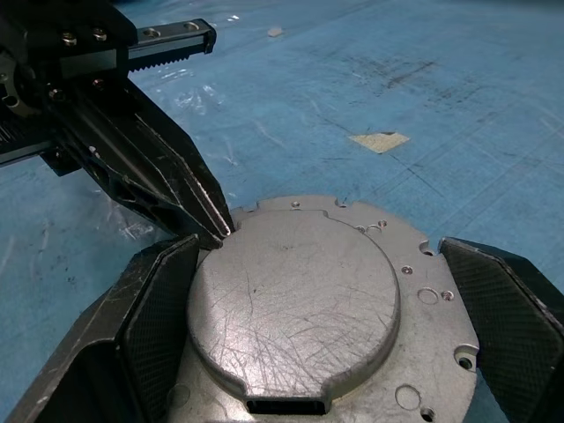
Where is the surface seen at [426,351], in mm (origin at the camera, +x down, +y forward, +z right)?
(30, 74, 32)

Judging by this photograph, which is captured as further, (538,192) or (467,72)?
(467,72)

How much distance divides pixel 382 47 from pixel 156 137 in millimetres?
291

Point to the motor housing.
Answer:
(414, 304)

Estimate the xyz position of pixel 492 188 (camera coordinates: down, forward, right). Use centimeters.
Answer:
(-1.2, 17.4, 10.9)

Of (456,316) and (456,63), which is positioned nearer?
(456,316)

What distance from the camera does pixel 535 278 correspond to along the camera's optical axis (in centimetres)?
6.9

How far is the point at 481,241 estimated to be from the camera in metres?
0.151

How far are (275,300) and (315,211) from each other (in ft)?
0.109

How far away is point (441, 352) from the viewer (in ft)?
0.241

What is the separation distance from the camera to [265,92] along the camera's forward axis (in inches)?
11.61

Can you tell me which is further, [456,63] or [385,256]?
[456,63]

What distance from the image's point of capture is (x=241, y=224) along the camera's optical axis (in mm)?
103

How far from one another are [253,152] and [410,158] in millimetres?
96

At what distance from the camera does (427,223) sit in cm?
16.3

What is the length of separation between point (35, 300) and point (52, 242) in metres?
0.041

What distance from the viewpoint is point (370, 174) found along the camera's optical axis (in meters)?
0.194

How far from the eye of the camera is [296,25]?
0.421 m
